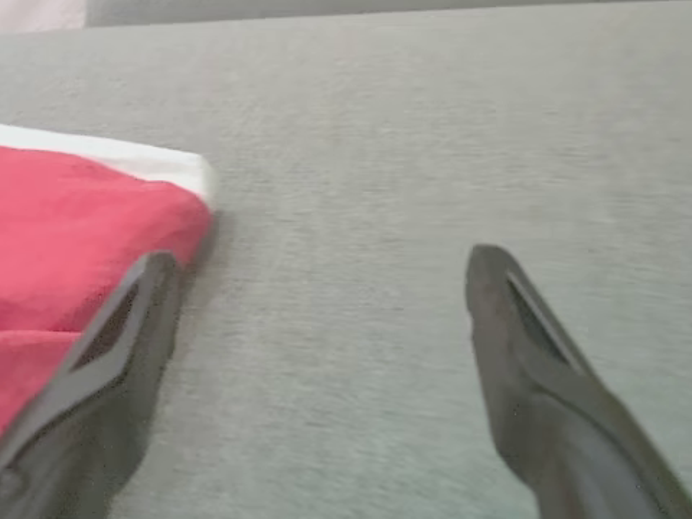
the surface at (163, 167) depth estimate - 10 inches
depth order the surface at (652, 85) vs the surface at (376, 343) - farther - the surface at (652, 85)
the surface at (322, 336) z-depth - 9 inches
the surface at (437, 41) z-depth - 14 inches
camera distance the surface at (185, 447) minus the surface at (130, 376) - 5 inches
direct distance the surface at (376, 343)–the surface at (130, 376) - 5 inches
